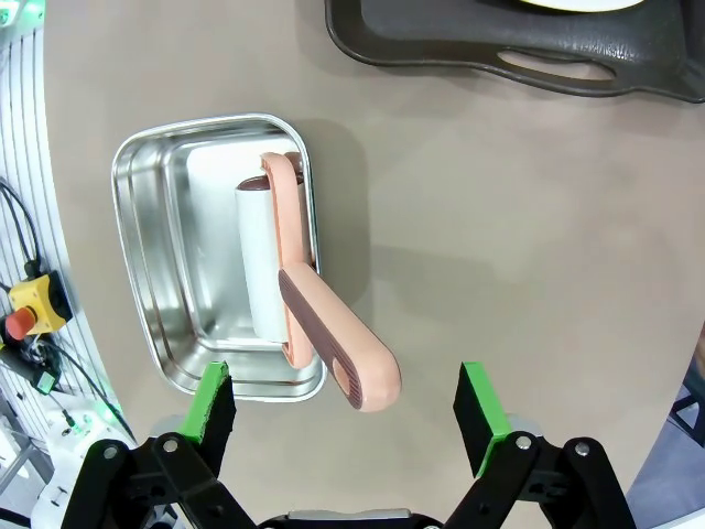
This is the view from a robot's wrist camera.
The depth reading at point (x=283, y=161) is 0.206 meters.
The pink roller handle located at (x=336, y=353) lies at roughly 0.152 meters from the camera.
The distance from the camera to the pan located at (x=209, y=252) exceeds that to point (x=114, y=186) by 0.076 meters.
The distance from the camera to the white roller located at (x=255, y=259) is 0.236 meters.
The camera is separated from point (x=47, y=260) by 0.470 meters.
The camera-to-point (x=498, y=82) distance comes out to 0.229 meters.
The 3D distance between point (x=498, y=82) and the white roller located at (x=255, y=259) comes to 0.192 meters.
